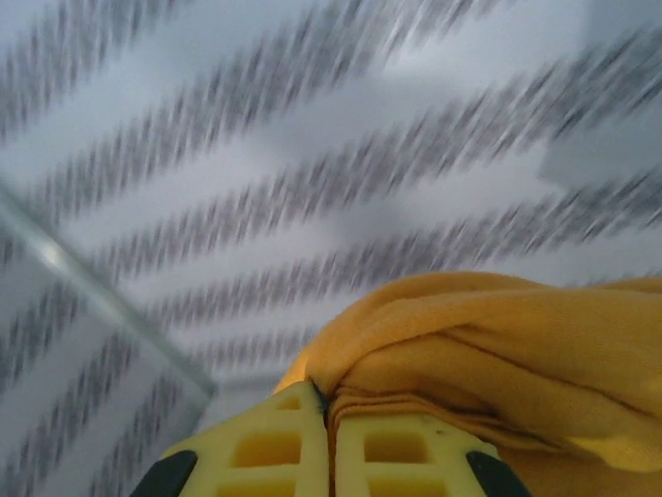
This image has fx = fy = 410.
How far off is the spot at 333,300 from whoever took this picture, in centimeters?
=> 62.0
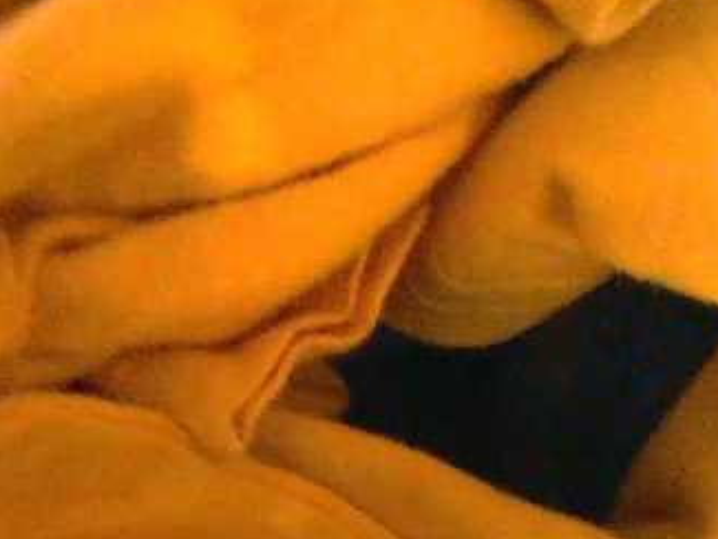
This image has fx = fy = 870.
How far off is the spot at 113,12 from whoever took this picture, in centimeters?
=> 7.2
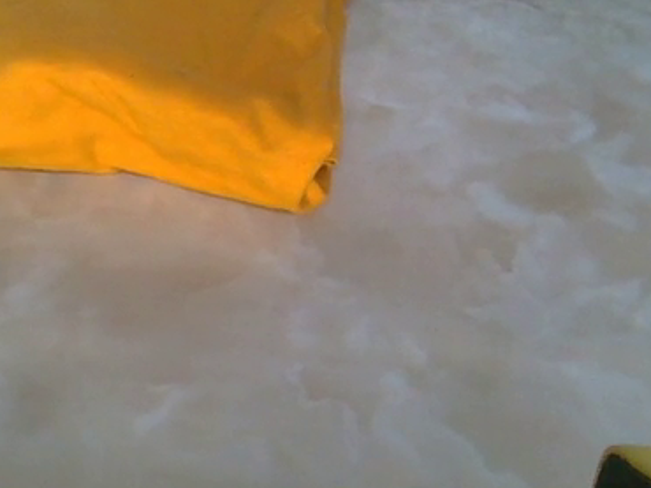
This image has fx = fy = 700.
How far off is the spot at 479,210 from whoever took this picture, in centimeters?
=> 24.5
